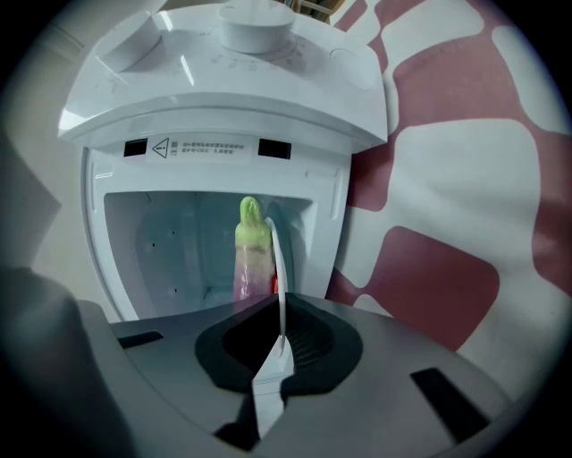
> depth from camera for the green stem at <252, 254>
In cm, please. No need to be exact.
11 cm.
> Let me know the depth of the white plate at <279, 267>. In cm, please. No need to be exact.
11 cm.
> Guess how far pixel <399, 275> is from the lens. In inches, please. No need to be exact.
3 in.
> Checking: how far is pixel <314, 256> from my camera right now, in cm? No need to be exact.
12 cm.
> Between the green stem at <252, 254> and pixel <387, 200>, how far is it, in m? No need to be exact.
0.11 m.
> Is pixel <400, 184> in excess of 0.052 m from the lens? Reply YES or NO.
YES.
